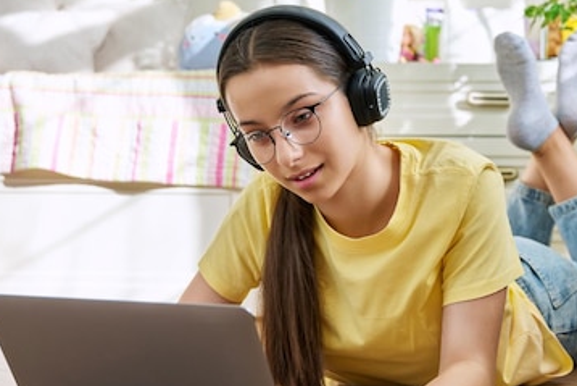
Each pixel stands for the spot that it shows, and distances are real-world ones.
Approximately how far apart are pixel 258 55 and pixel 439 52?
2.22 m

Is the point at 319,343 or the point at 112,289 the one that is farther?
the point at 112,289

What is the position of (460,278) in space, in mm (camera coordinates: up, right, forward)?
(-112, 226, 1490)

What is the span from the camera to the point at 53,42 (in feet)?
11.8

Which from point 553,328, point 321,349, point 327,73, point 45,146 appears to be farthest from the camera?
point 45,146

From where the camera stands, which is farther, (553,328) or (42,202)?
(42,202)

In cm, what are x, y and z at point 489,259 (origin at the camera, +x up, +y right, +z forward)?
(-9, 26, 149)

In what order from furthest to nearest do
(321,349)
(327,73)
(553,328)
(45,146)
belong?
(45,146) → (553,328) → (321,349) → (327,73)

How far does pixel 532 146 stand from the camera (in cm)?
223

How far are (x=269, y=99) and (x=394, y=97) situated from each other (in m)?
1.98

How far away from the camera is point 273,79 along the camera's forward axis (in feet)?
4.36

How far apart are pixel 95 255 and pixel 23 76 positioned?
1.70ft

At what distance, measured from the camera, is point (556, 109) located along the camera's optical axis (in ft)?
7.61

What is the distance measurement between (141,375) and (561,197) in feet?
4.11

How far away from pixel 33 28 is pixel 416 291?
238 centimetres

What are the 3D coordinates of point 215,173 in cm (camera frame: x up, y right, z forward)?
(5, -20, 306)

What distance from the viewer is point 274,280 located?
1.58 meters

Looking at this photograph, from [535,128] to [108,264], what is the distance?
1358 millimetres

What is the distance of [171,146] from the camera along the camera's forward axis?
3.07 meters

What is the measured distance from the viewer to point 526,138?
87.3 inches

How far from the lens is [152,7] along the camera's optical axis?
3.76 metres

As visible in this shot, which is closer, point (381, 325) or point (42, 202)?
point (381, 325)

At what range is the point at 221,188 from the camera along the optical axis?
3076 millimetres
